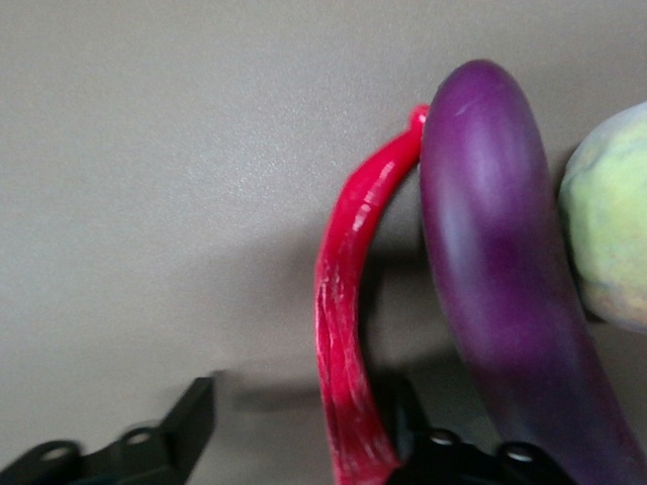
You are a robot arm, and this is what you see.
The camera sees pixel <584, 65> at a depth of 13.7 cm.
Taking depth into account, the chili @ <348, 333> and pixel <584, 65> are 12.6 cm apart.
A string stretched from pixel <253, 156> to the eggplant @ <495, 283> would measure 9.6 cm.
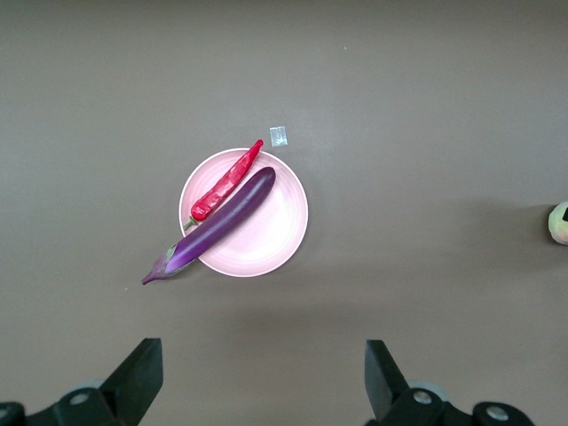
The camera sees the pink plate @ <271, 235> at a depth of 54.4 cm.
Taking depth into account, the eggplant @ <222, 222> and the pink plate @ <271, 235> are 8.6 cm apart.
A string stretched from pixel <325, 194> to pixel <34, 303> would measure 51.0 cm.
